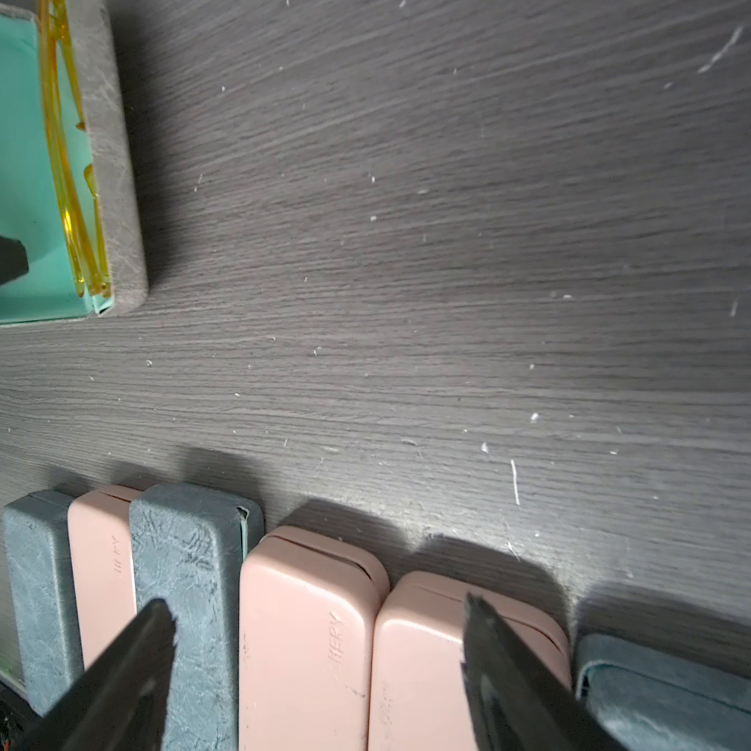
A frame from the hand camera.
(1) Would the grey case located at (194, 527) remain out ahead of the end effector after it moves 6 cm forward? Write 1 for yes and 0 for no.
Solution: 1
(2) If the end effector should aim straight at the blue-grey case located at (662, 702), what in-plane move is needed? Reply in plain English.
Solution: The move is 10.2 cm to the right and 5.4 cm down.
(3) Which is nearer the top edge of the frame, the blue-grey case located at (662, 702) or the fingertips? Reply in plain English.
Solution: The fingertips are closer to the top edge than the blue-grey case located at (662, 702).
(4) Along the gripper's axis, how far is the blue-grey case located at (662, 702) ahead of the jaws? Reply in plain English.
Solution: 1.3 cm from the fingertips.
